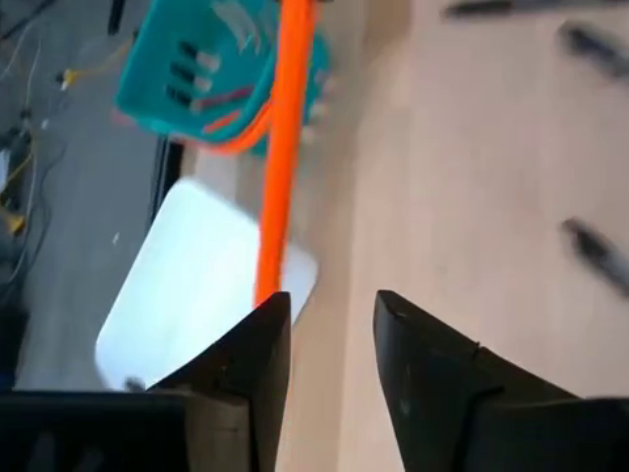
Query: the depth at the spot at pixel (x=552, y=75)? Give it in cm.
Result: 29.8 cm.
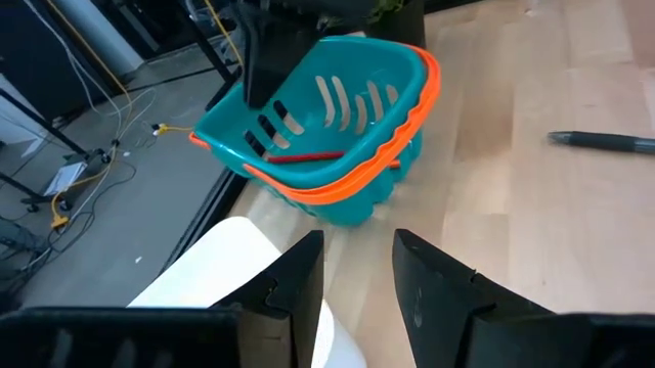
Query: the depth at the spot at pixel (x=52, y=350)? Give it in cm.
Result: 3.5 cm.
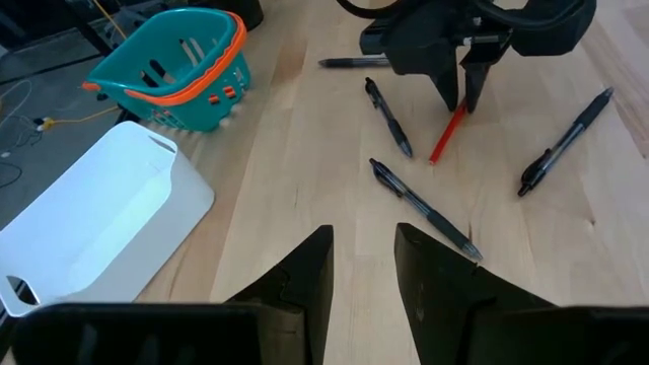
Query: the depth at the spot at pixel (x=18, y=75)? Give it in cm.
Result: 371.8 cm.
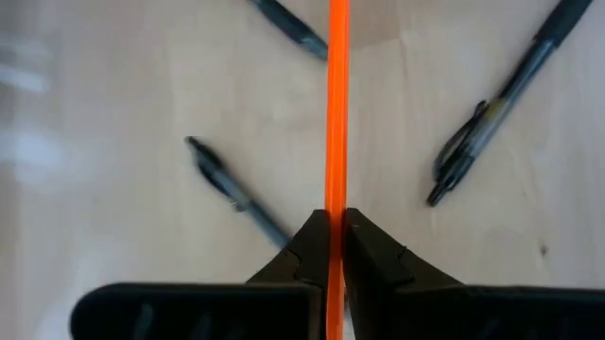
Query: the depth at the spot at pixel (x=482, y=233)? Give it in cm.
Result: 14.1 cm.
